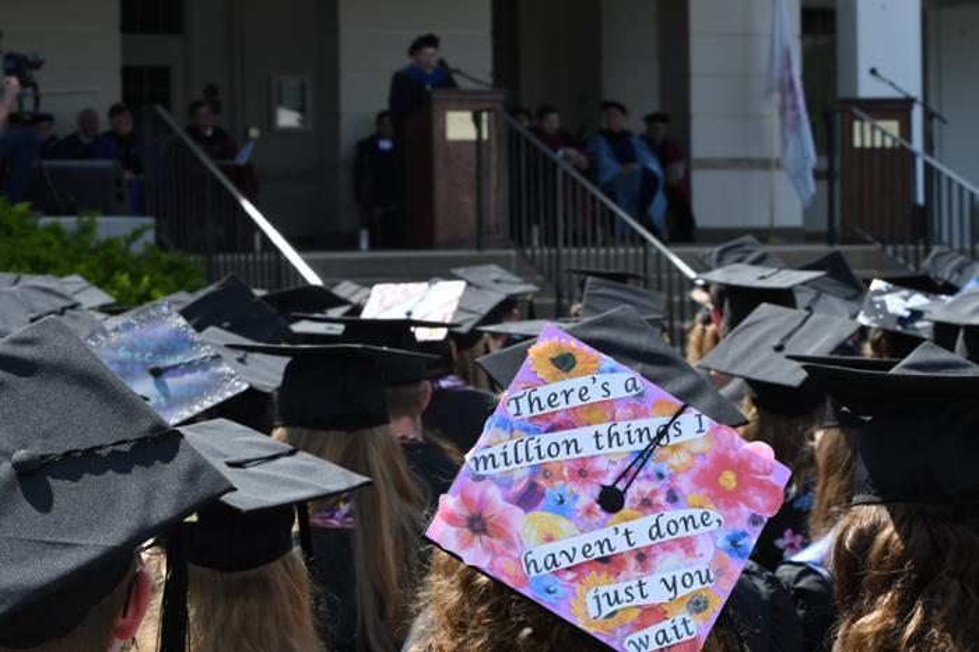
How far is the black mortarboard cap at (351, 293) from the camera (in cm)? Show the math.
Edges: (332, 286), (367, 298)
True size ≈ 19.3 cm
Size in pixels = √((367 - 332)² + (298 - 286)²) = 37 px
Focal length ≈ 1680 px
Distance from the camera = focal length · true size / size in pixels = 1680 · 19.3 / 37 = 876.3 cm
